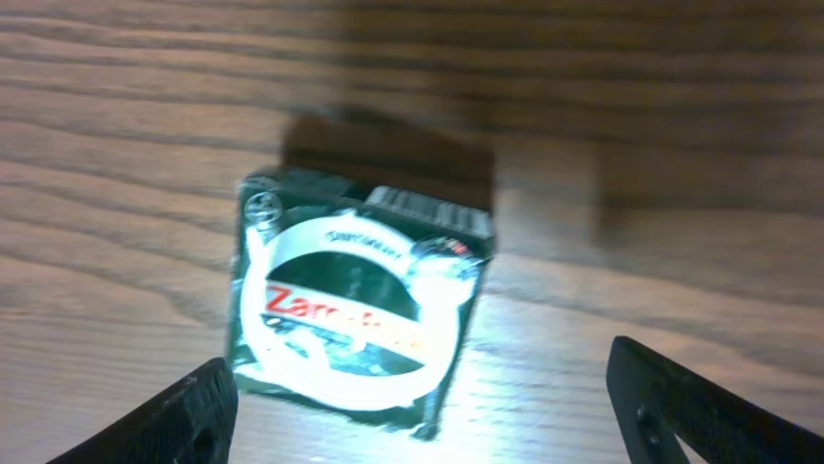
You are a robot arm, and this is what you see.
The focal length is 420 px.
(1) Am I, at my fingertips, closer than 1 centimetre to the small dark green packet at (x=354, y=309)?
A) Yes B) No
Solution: B
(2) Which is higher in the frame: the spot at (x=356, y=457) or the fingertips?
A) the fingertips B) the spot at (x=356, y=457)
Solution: A
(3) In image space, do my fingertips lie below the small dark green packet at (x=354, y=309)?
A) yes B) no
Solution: A
